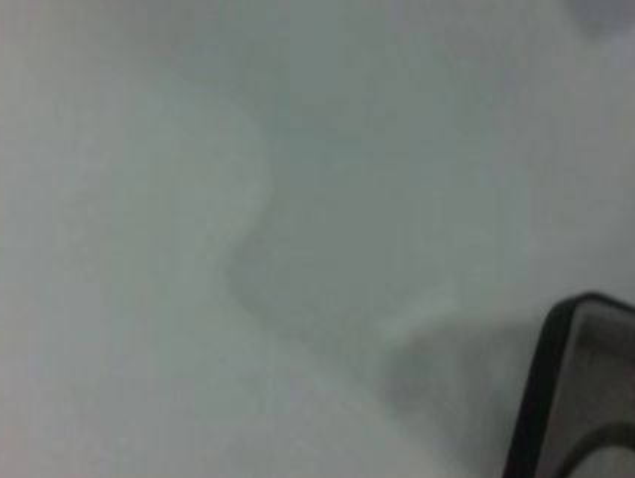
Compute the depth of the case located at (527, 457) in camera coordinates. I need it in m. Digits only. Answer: 0.27
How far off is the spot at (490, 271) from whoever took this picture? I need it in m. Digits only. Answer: 0.28
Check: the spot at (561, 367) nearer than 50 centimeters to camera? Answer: yes
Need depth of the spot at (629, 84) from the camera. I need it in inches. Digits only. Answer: 12
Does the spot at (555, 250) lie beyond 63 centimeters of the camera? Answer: no
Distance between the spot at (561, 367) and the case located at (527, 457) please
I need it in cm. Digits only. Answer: 3
